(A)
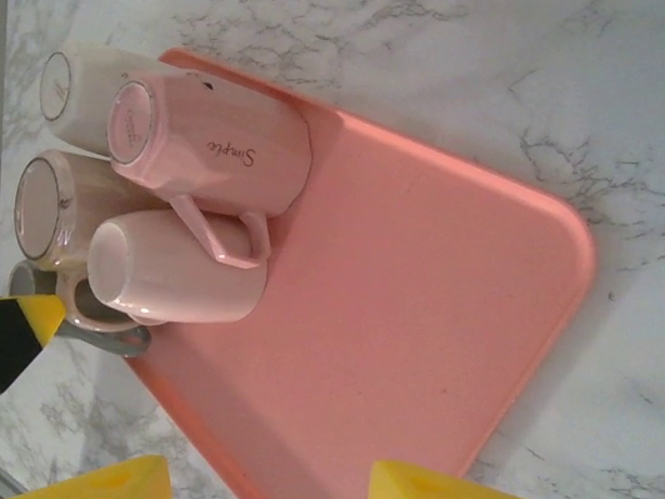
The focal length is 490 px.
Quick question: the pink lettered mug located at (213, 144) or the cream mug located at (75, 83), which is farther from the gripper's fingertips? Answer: cream mug
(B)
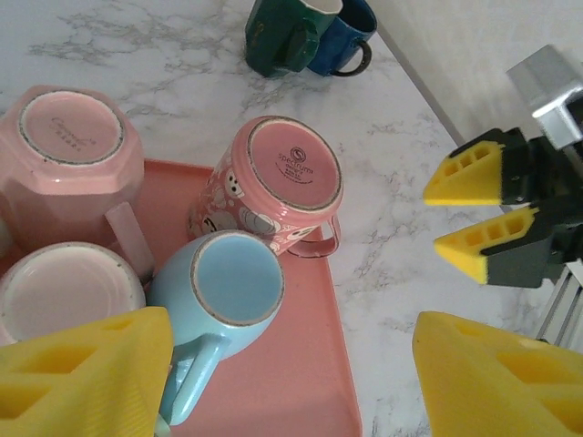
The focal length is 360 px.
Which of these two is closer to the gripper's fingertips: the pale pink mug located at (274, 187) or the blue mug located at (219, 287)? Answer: blue mug
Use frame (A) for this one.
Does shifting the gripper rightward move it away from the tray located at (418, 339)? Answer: Nope
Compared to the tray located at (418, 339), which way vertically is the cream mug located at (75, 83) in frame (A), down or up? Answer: up
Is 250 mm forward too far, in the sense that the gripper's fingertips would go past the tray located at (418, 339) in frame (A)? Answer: Yep
